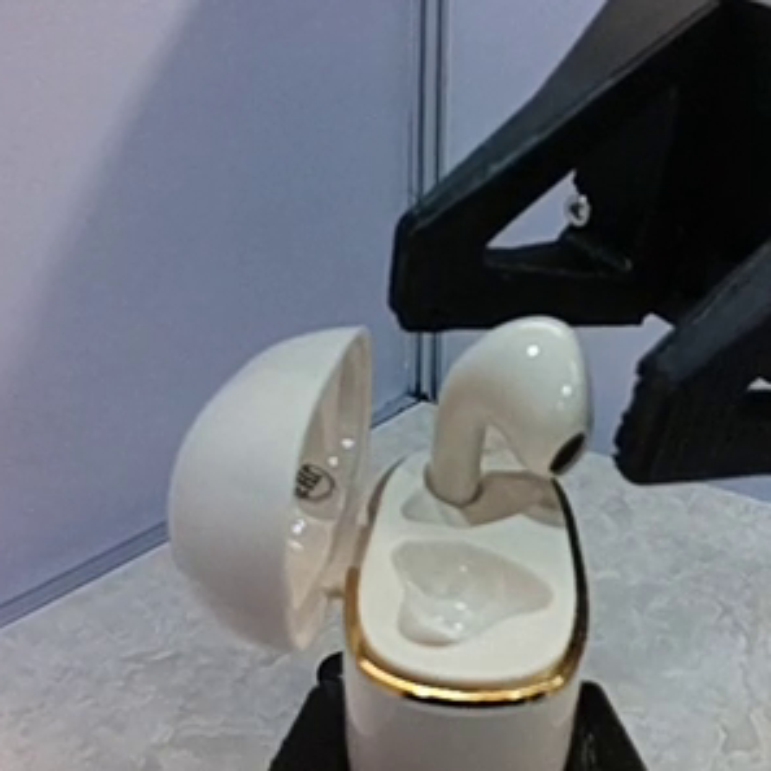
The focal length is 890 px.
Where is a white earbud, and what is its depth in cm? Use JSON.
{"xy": [520, 385], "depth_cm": 9.3}
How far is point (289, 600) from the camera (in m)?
0.076
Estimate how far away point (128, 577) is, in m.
0.693
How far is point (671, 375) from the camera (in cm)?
9.2
